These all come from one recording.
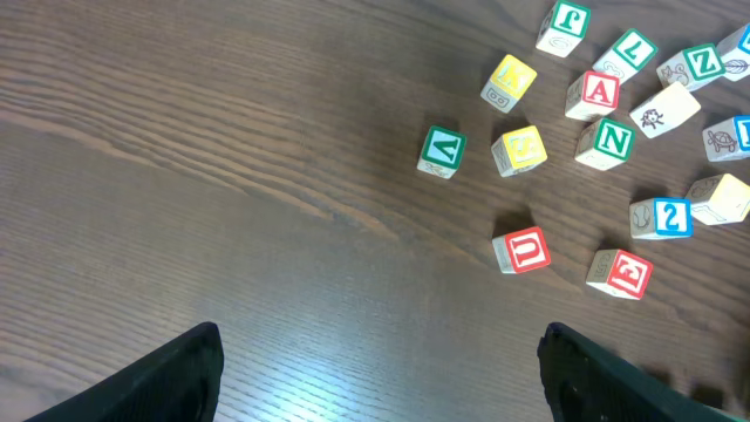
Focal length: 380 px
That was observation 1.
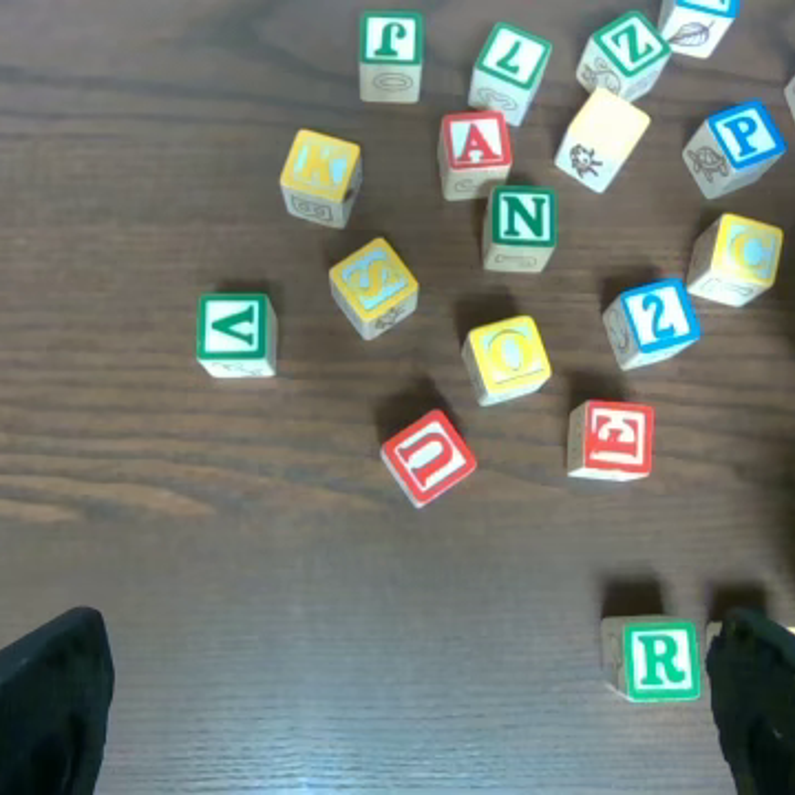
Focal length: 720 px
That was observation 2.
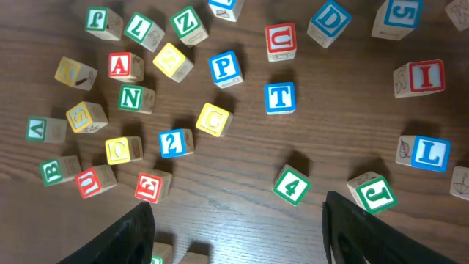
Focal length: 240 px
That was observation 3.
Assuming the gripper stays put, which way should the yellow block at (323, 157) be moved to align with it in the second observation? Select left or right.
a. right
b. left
a. right
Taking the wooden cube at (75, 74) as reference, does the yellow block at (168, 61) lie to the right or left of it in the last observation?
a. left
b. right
b. right
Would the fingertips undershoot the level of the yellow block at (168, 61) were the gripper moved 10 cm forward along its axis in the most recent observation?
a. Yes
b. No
a. Yes
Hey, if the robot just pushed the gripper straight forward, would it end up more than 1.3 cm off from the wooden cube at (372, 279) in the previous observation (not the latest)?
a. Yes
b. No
a. Yes
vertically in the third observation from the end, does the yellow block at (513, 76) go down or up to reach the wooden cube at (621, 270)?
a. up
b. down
b. down
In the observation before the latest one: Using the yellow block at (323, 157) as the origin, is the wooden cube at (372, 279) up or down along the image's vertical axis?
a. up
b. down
b. down
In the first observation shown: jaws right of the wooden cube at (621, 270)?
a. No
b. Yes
a. No
